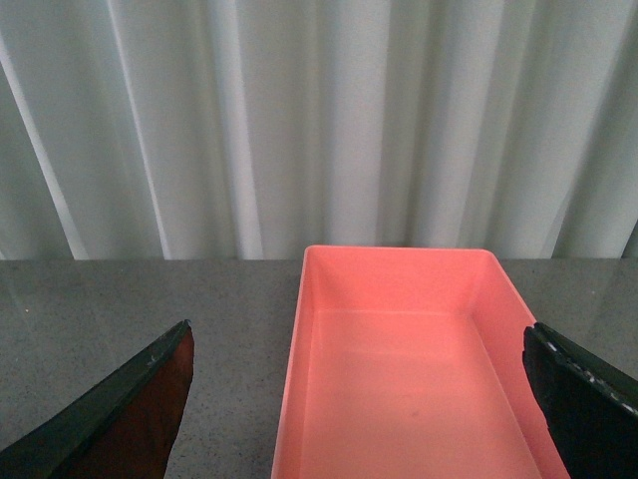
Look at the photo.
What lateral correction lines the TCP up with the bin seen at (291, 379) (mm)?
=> left: 32
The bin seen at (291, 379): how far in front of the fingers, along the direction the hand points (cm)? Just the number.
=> 15.6
